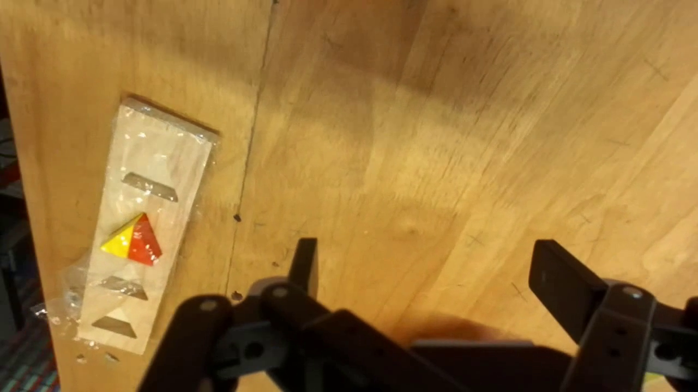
the pale wooden board at (164, 147) distance to camera (cm) ... 23.4
closest between the surface at (412, 315) and the surface at (50, 32) ... surface at (50, 32)
the surface at (82, 275) vs the bare wooden tabletop at (414, 164) closest ... bare wooden tabletop at (414, 164)
